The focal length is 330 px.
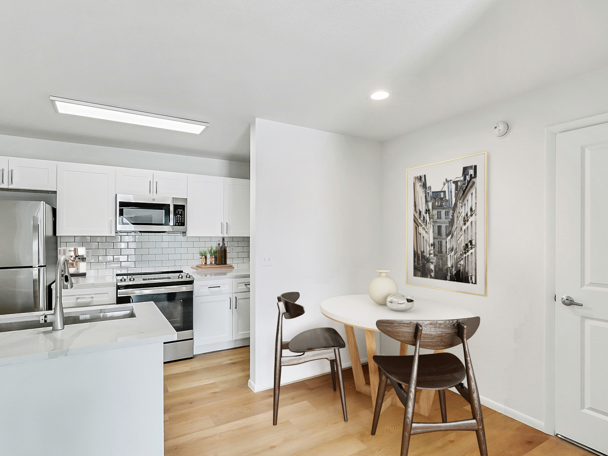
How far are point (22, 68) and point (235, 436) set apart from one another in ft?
9.03

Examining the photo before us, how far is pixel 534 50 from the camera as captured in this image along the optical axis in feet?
6.18

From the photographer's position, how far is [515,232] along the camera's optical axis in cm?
251

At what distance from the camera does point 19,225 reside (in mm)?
2860

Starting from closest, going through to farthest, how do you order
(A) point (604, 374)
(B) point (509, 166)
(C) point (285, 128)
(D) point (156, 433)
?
1. (D) point (156, 433)
2. (A) point (604, 374)
3. (B) point (509, 166)
4. (C) point (285, 128)

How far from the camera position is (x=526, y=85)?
7.63 feet

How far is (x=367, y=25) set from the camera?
1.65 metres

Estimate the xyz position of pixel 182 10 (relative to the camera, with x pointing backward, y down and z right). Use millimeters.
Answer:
(-1511, -1019, -572)

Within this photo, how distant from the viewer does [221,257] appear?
4473 millimetres

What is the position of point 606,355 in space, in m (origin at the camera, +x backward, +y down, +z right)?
(-2.08, 0.79, 1.87)

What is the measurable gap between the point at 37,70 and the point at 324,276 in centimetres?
273

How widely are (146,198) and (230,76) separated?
7.11 ft

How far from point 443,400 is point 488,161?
1.86 m

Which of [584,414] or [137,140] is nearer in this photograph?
[584,414]

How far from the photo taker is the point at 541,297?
7.73 feet

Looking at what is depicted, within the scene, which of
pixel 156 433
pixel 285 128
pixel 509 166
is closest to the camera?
pixel 156 433

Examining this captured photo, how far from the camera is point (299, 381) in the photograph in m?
3.09

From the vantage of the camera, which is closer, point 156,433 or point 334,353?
point 156,433

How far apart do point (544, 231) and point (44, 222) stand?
13.8 feet

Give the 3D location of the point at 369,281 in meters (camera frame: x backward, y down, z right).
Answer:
(-3.52, 0.58, 0.70)

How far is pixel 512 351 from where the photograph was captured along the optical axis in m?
2.51

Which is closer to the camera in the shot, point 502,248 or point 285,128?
point 502,248

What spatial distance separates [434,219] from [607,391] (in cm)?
163
